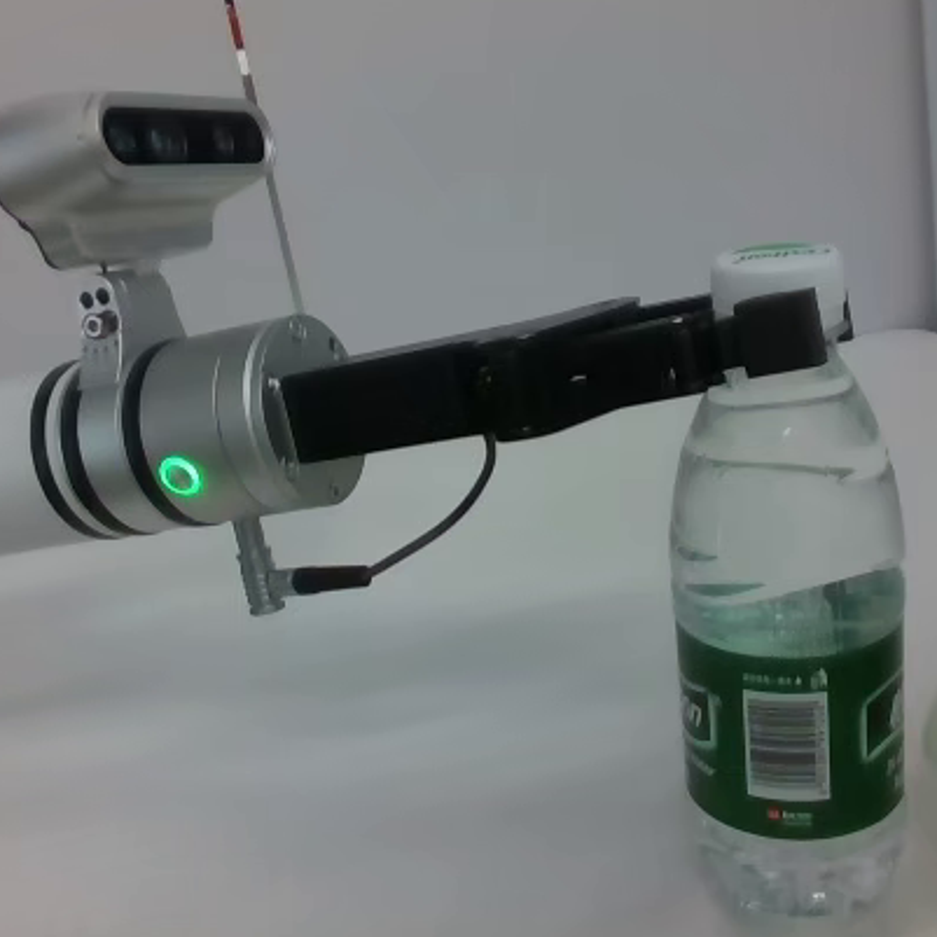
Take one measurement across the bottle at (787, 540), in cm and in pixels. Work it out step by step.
True size ~ 18.6 cm
Edges: (787, 244), (787, 926)
Size in pixels = 926 - 244 = 682 px
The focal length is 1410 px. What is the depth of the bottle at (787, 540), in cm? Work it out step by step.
Distance = focal length * true size / size in pixels = 1410 * 18.6 / 682 = 38.5 cm
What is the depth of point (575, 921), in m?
0.417
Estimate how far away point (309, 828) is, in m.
0.479
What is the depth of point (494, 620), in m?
0.592
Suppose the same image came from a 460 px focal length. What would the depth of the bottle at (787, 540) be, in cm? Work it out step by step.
Distance = focal length * true size / size in pixels = 460 * 18.6 / 682 = 12.5 cm
